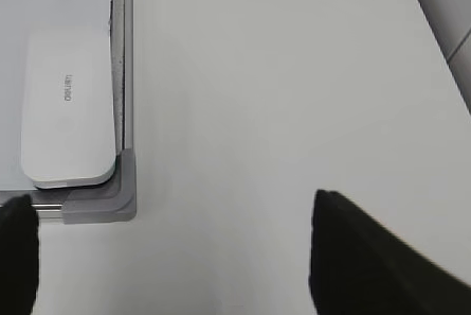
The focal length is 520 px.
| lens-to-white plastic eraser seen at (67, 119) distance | 0.356 m |
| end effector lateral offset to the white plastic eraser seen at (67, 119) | Left 0.069 m |
